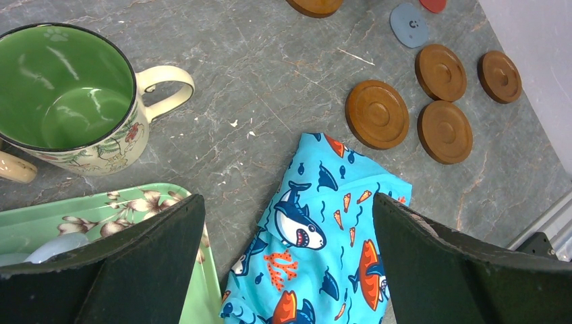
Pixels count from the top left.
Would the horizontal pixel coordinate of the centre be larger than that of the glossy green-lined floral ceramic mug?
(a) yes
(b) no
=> (a)
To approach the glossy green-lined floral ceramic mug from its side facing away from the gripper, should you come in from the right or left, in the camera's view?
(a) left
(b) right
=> (a)
